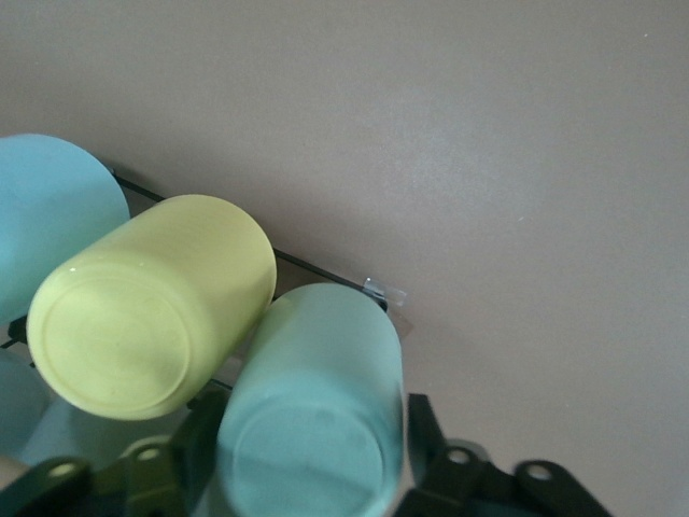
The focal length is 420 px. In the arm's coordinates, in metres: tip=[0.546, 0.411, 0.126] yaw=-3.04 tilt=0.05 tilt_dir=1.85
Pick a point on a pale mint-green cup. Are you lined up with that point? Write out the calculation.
Pale mint-green cup: at (313, 414)
Going straight down, the gripper lands at: (319, 411)
Gap right in the picture ≈ 0.001 m
Gap up in the picture ≈ 0.024 m
Picture right, in the arm's axes = (cos(yaw), sin(yaw)) = (cos(-3.04), sin(-3.04)) = (-0.995, -0.101)
Picture up, in the arm's axes = (-sin(yaw), cos(yaw)) = (0.101, -0.995)
Move = gap right * picture right + gap up * picture up = 0.001 * (-0.995, -0.101) + 0.024 * (0.101, -0.995) = (0.001, -0.024) m
Goal = tip + move = (0.546, 0.411) + (0.001, -0.024) = (0.547, 0.387) m
Distance to move = sqrt(0.001^2 + (-0.024)^2) = 0.024 m
Lined up (within 0.02 m)? 0.024 >= 0.02, so no
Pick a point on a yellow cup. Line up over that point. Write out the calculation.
Yellow cup: at (152, 307)
Going straight down, the gripper lands at: (319, 411)
Gap right in the picture ≈ -0.048 m
Gap up in the picture ≈ 0.051 m
Picture right, in the arm's axes = (cos(yaw), sin(yaw)) = (cos(-3.04), sin(-3.04)) = (-0.995, -0.101)
Picture up, in the arm's axes = (-sin(yaw), cos(yaw)) = (0.101, -0.995)
Move = gap right * picture right + gap up * picture up = -0.048 * (-0.995, -0.101) + 0.051 * (0.101, -0.995) = (0.053, -0.046) m
Goal = tip + move = (0.546, 0.411) + (0.053, -0.046) = (0.599, 0.365) m
Distance to move = sqrt(0.053^2 + (-0.046)^2) = 0.070 m
Already lined up (within 0.02 m)? 0.070 >= 0.02, so no
